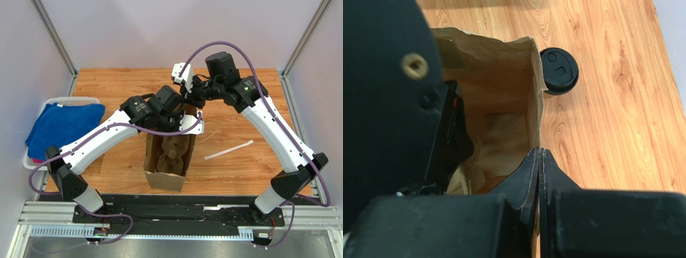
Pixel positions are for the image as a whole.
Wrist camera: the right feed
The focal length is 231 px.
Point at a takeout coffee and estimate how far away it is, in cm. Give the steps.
Location: (560, 71)
Edges: (557, 47), (564, 93)
Apparent span = sqrt((564 - 557)^2 + (93 - 47)^2) = 47 px
Actual span: about 8.4 cm
Distance = focal length * actual span / apparent span = 231 * 8.4 / 47 = 41.3 cm
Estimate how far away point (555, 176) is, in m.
0.097
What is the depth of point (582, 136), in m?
0.517
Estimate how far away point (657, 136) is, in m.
0.561
